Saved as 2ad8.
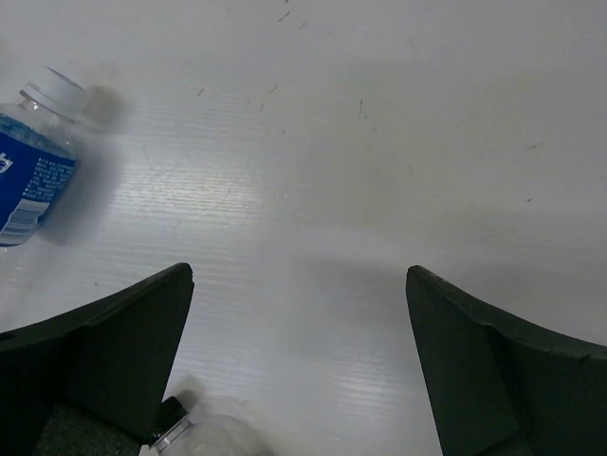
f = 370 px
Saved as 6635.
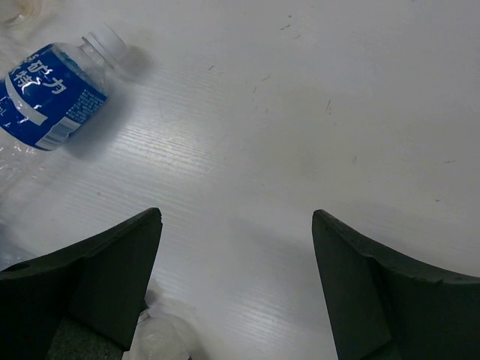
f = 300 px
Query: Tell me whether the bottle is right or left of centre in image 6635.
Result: left
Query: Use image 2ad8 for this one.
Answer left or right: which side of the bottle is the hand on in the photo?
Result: right
